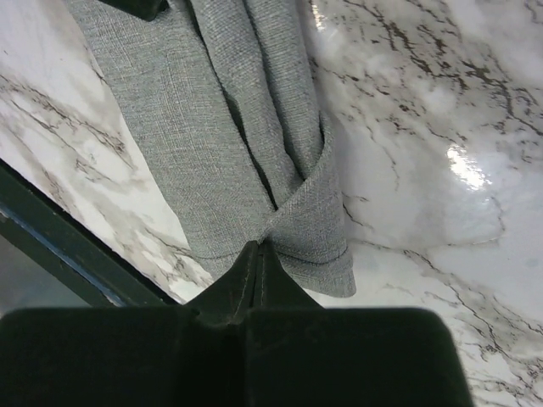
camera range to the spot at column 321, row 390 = 3 centimetres
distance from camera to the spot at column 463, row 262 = 14 centimetres
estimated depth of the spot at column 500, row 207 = 12 centimetres
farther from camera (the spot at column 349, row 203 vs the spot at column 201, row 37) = The spot at column 349, row 203
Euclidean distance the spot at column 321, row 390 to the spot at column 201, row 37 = 11 centimetres
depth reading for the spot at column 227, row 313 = 7 centimetres
